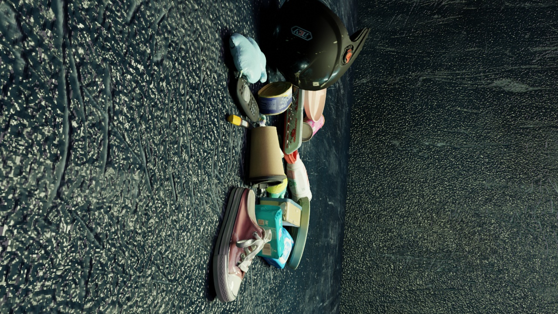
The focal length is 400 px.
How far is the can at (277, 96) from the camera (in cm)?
102.0
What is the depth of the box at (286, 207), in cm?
109.2
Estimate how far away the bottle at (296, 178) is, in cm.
130.8
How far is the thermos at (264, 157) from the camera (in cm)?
94.8
